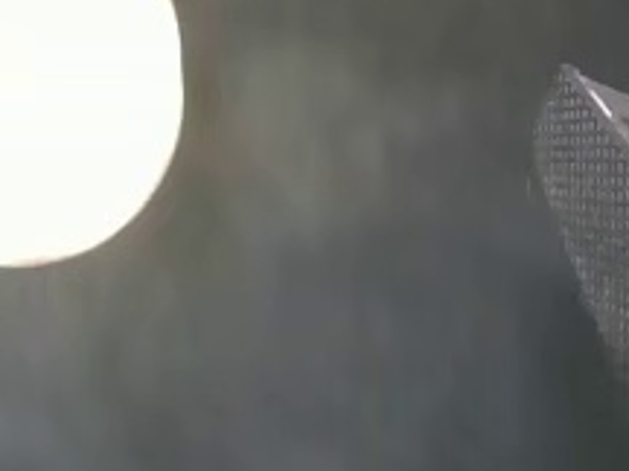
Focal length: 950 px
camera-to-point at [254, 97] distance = 21.9 cm
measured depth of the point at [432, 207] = 22.8 cm
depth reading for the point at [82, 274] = 21.9 cm
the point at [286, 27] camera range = 21.8 cm
